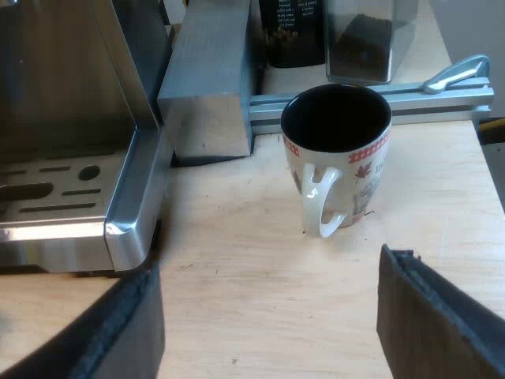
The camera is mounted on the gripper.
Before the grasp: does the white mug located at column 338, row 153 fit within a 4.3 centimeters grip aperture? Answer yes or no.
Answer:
no
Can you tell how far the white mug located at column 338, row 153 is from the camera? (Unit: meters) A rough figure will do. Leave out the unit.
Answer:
0.34
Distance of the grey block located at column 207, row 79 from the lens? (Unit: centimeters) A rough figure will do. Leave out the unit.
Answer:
46
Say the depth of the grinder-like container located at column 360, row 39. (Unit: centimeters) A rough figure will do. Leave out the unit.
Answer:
51
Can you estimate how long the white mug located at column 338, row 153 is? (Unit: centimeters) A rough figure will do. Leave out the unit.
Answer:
12
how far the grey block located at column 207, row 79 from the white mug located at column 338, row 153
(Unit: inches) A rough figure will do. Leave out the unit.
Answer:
7
